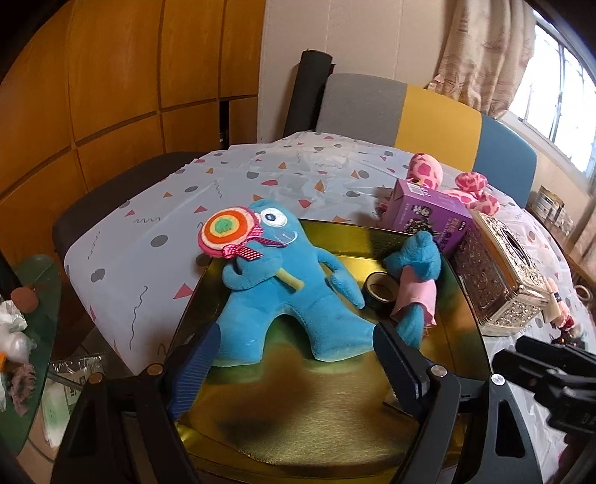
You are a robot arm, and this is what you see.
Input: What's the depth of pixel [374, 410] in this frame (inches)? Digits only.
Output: 6.4
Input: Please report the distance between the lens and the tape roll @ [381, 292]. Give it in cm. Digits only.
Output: 26.2
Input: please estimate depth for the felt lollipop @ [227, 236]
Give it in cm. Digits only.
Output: 19.7
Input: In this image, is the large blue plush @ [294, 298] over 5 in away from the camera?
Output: yes
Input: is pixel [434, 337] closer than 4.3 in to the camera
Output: no
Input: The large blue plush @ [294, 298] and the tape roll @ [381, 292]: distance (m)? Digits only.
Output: 0.125
